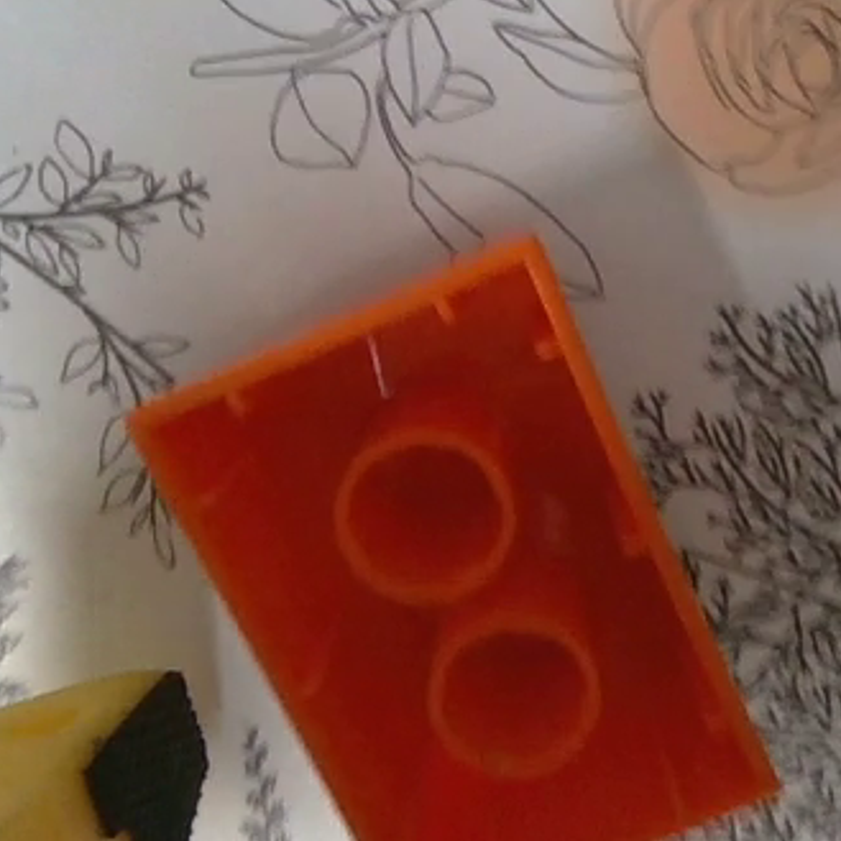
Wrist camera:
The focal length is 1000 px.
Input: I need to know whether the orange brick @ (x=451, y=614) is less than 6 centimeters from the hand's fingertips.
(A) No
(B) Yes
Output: B
